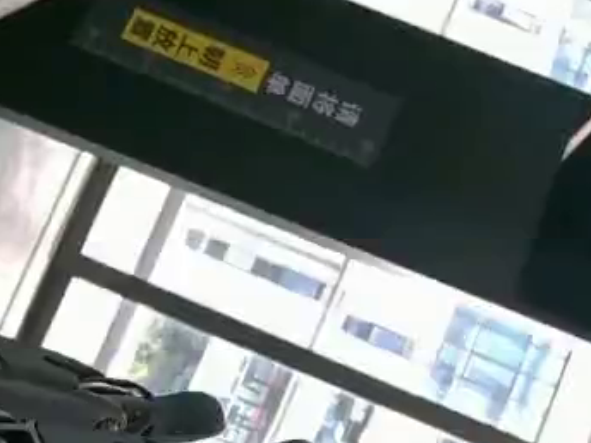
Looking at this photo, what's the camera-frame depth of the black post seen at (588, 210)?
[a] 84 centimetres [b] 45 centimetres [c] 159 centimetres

b

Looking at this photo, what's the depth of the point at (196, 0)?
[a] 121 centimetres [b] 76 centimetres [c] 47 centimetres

c

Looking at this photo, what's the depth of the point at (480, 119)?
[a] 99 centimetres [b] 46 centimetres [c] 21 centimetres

b

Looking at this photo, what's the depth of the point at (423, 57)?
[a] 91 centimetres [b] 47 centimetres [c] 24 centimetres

b

